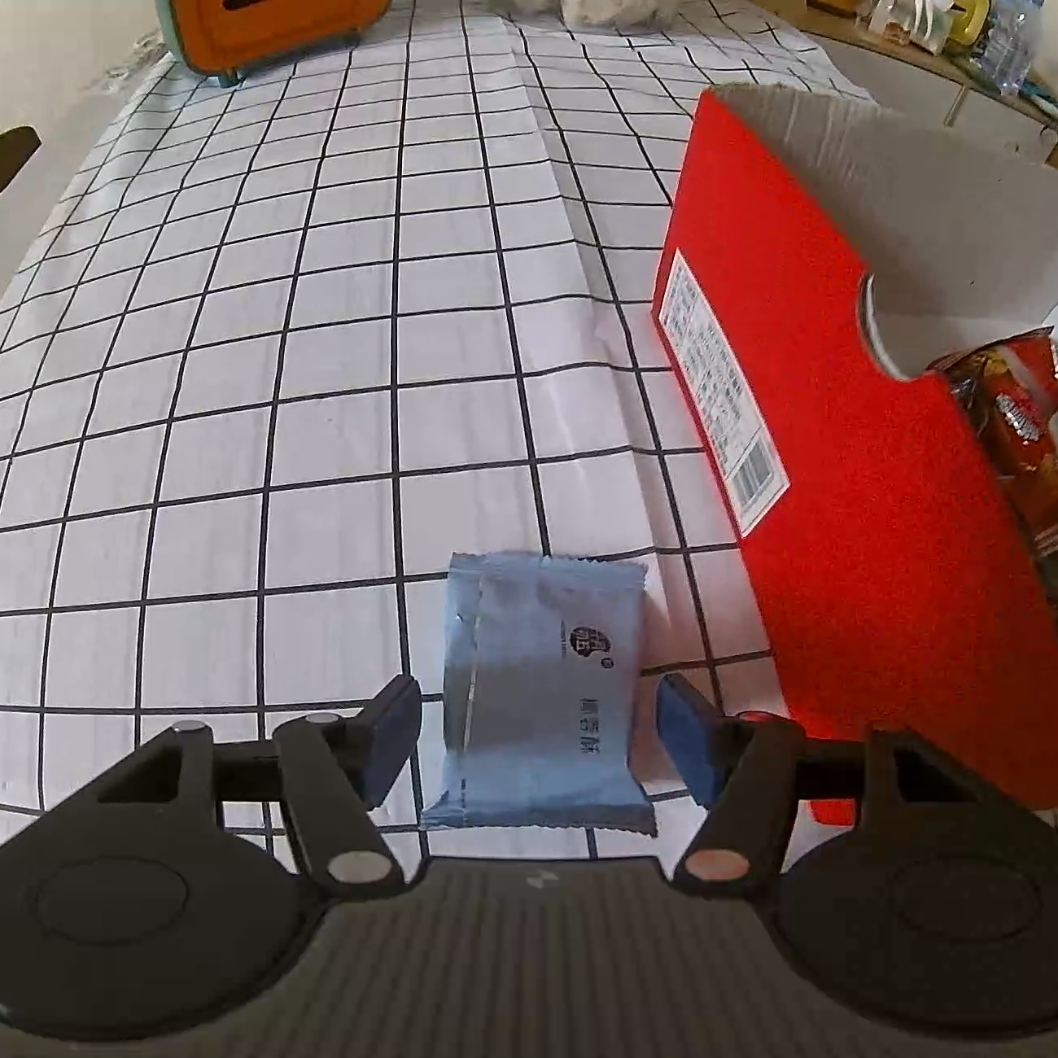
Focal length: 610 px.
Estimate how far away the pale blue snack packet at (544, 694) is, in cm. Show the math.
Real size ≈ 6.7 cm
Edge pixels: (540, 826), (549, 556)
Size in the image = √((549 − 540)² + (826 − 556)²) = 270 px
Distance from the camera = focal length × real size / size in the image = 610 × 6.7 / 270 = 15.1 cm
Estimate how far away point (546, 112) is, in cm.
31.9
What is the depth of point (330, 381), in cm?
22.1
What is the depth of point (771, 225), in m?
0.14
